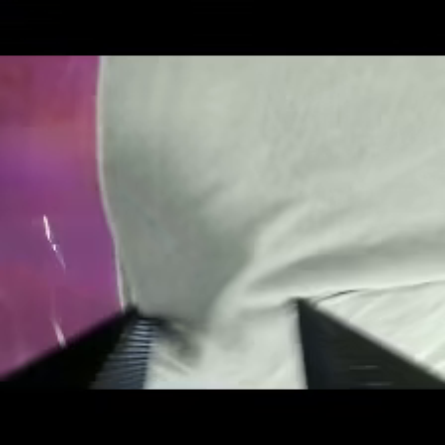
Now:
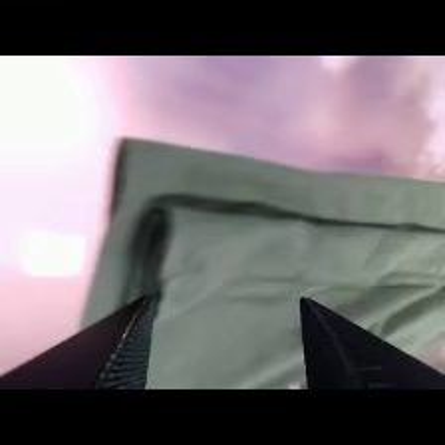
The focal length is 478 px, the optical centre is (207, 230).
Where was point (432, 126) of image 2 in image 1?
out of view
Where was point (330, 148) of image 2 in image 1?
out of view
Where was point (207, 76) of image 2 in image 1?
out of view
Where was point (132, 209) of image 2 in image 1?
moved
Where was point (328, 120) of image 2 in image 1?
out of view
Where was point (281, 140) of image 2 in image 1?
out of view
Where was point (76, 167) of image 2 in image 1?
out of view
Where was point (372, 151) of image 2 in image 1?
out of view
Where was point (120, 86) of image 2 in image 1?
out of view
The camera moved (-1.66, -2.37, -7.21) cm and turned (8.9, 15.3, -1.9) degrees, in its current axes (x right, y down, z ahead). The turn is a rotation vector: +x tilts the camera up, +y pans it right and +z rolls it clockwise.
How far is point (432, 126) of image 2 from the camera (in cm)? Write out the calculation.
Same point in image 1: out of view, so can't triangulate
Depth ≈ 33.1 cm
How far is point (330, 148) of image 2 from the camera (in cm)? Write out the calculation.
Same point in image 1: out of view, so can't triangulate
Depth ≈ 27.6 cm
